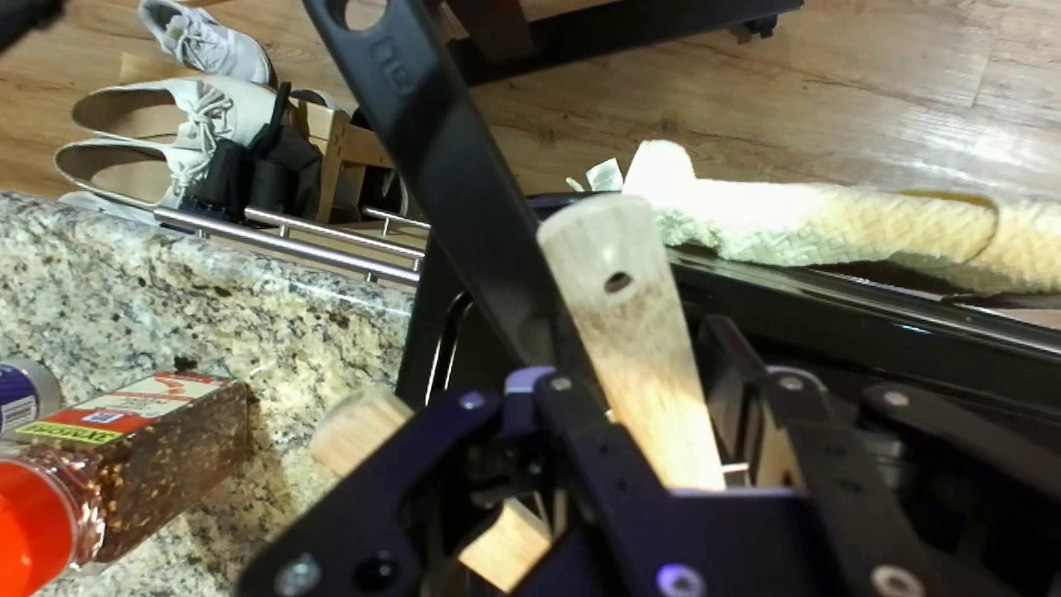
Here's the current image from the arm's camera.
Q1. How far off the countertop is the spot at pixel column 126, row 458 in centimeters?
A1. approximately 9.6 cm

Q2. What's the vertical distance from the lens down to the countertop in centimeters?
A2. approximately 33.1 cm

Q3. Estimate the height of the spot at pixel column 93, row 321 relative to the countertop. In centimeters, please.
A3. approximately 0.0 cm

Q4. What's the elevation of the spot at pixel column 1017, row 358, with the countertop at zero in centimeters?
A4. approximately 5.9 cm

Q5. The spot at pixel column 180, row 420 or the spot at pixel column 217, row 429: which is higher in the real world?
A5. the spot at pixel column 180, row 420

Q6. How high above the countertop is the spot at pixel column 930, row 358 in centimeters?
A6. approximately 5.9 cm

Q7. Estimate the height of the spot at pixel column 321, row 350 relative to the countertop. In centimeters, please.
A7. approximately 0.0 cm

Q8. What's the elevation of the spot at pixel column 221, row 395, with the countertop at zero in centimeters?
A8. approximately 2.5 cm

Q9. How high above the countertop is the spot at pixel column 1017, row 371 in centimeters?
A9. approximately 6.0 cm

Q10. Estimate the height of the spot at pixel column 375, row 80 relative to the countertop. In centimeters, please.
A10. approximately 15.9 cm

